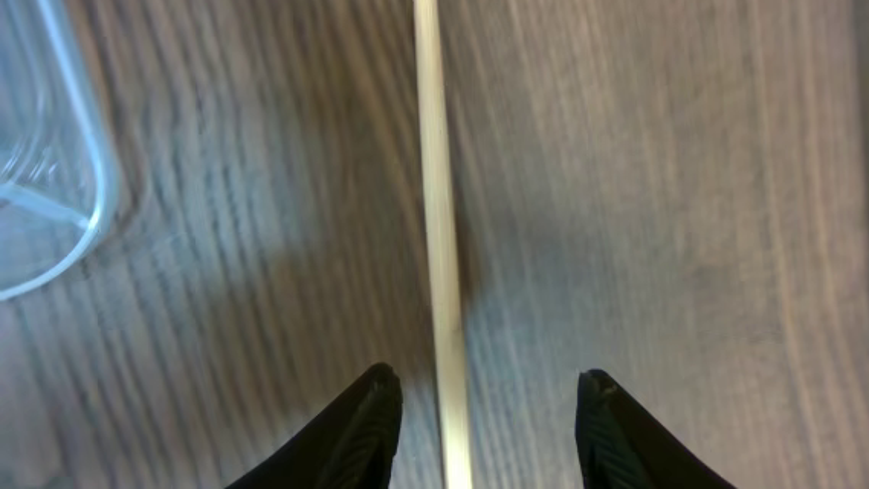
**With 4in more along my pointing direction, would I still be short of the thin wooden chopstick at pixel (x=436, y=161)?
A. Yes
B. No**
B.

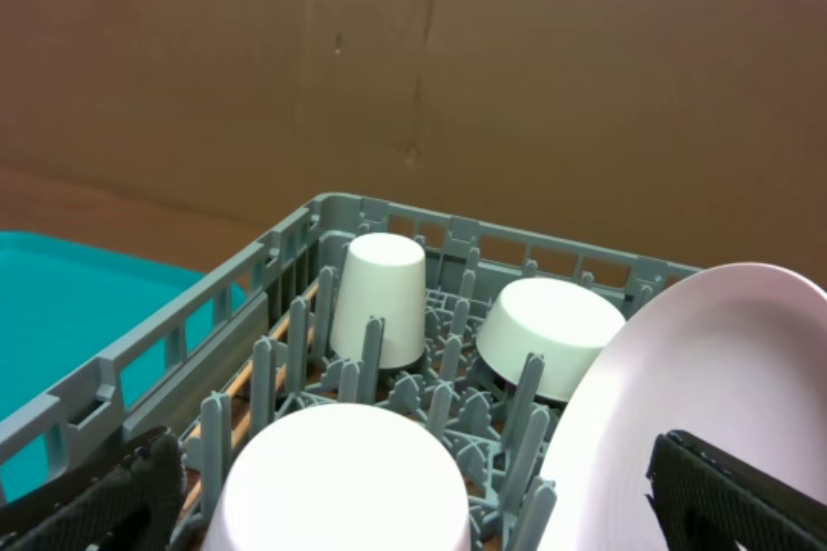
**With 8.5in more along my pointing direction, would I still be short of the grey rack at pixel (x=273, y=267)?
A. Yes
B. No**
A.

